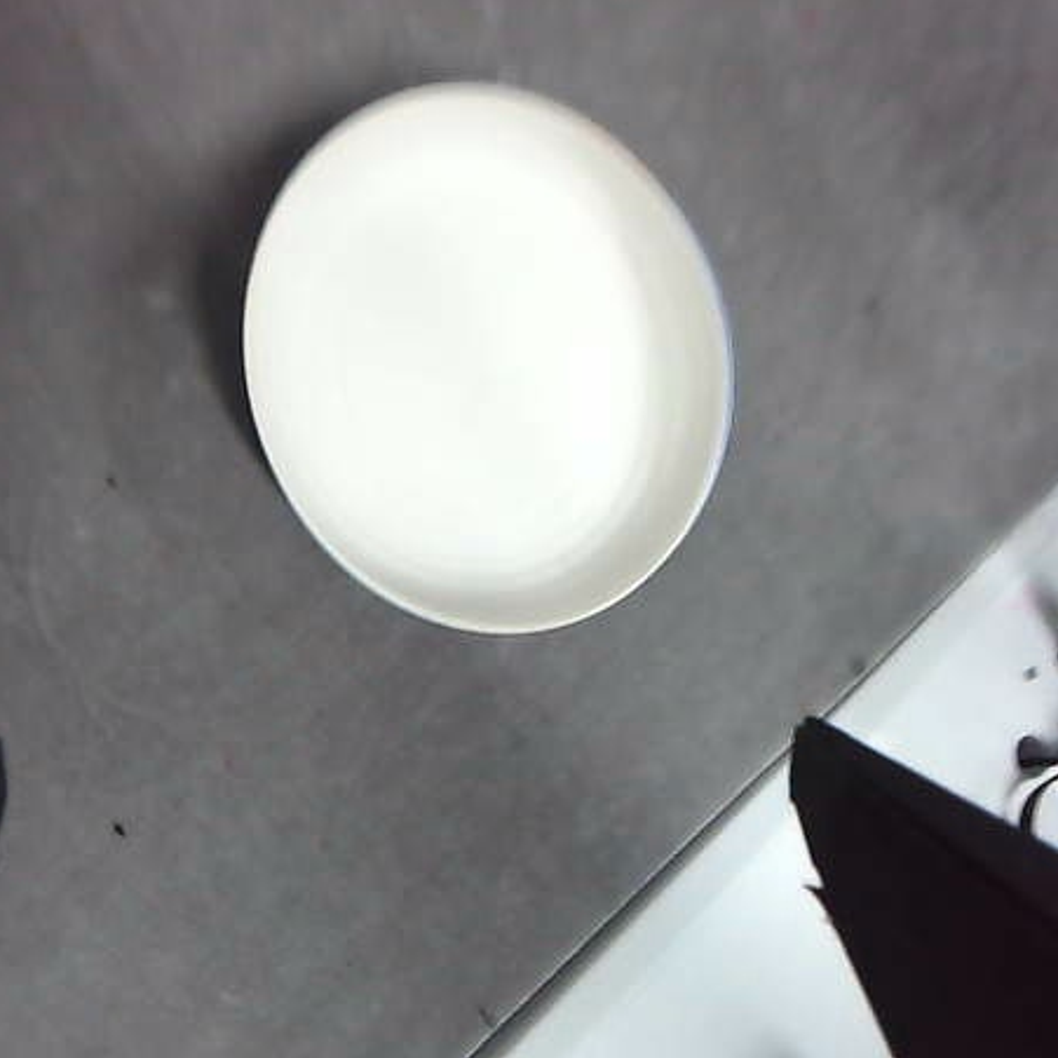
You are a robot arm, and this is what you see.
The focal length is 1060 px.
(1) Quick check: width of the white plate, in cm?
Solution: ~20.4 cm
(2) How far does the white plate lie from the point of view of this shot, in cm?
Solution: ~42.6 cm
